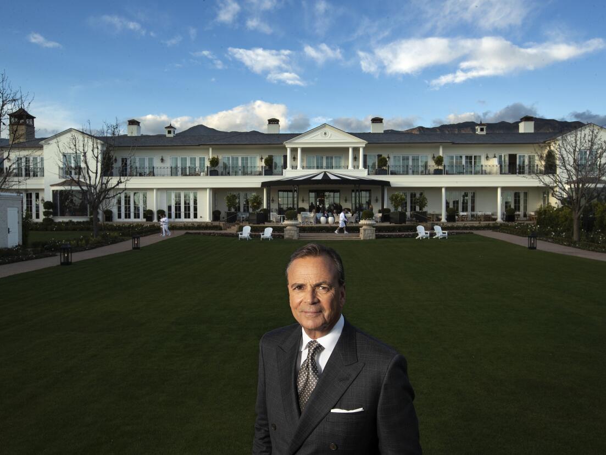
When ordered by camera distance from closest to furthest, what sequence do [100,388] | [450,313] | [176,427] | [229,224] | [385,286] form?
[176,427]
[100,388]
[450,313]
[385,286]
[229,224]

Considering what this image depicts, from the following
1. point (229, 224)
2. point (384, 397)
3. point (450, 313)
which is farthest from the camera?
point (229, 224)

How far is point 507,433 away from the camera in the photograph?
446 cm

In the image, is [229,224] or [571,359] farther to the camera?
[229,224]

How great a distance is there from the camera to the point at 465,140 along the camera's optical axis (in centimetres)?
4368

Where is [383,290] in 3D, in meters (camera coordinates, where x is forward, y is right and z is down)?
(11.26, 1.81, 1.42)

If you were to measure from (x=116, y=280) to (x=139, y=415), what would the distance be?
28.6ft

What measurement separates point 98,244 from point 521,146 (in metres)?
35.2

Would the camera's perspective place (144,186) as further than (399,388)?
Yes

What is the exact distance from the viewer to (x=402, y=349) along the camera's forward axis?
6.76m

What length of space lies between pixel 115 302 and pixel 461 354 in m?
6.74

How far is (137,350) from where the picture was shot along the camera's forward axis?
6818 millimetres

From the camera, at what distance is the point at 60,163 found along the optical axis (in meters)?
42.9

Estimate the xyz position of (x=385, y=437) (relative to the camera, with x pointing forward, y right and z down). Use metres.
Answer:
(2.16, 0.36, 0.90)

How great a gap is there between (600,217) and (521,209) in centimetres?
1878

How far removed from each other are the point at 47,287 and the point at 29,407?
301 inches

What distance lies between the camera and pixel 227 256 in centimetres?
1911

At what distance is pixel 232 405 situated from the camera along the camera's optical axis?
16.5 feet

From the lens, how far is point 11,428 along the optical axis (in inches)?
179

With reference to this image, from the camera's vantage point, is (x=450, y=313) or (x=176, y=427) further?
(x=450, y=313)

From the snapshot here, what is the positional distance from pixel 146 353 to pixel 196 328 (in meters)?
1.33

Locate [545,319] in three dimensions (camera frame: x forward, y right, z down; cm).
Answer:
(845, 409, 156)

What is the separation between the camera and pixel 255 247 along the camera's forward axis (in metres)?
22.8
